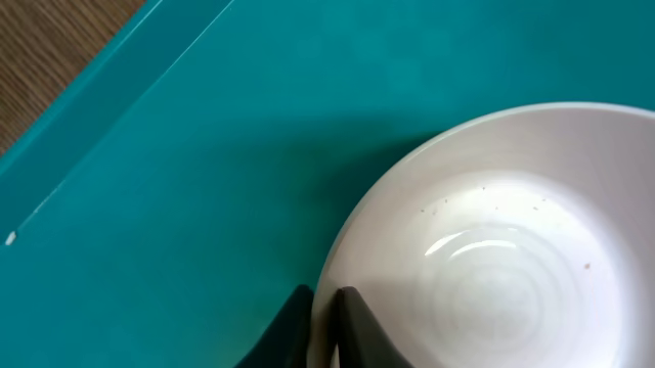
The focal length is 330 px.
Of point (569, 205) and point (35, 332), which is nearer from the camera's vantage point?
point (569, 205)

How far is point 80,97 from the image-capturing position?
0.422ft

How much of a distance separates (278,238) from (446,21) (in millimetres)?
106

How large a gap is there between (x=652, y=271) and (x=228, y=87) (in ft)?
0.516

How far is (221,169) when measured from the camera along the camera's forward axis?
0.434ft

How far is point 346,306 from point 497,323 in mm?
64

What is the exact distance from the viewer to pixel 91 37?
0.142m

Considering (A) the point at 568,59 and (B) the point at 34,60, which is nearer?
(A) the point at 568,59

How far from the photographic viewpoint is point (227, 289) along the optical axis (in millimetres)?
131

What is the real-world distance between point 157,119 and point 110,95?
0.065ft

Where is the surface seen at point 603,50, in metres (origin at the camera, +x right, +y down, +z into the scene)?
(0.102, -0.048, 0.120)

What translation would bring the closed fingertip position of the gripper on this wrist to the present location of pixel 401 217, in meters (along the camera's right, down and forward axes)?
(0.025, -0.024, 0.011)

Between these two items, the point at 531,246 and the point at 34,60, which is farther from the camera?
the point at 34,60

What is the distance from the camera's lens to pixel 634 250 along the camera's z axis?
102mm

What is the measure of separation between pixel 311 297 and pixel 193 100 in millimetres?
94

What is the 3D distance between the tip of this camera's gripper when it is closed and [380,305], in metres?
0.023

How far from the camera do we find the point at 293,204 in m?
0.129

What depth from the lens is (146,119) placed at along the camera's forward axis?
0.446 ft

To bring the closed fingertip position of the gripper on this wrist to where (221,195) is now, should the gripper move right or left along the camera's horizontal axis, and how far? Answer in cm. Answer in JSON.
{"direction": "left", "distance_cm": 4.1}

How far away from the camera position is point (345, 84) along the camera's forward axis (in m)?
0.130

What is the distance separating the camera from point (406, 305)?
11.0 centimetres

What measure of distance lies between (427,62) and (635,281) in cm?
9.9

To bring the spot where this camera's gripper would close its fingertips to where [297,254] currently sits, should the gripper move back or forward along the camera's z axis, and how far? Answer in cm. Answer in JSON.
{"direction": "forward", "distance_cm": 3.4}

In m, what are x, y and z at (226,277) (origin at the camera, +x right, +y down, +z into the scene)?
(-0.039, 0.038, 0.131)

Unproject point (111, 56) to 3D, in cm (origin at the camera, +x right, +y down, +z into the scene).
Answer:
(-8.3, -4.9, 12.7)
